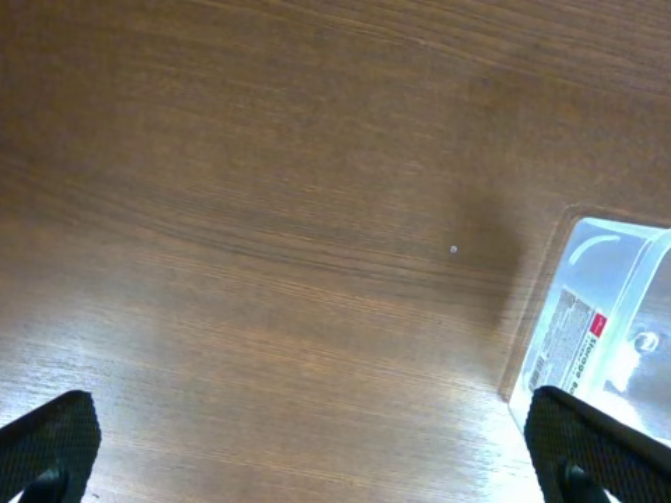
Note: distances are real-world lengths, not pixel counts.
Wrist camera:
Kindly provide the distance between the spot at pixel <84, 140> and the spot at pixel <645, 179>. 39.6 centimeters
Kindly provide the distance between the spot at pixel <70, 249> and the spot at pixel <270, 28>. 21.7 centimeters
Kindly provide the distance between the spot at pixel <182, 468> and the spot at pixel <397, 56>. 36.6 centimeters
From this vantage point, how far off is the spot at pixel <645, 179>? 32.5 centimeters
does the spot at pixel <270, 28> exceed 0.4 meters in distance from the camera Nope
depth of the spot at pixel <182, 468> 37.8 centimeters
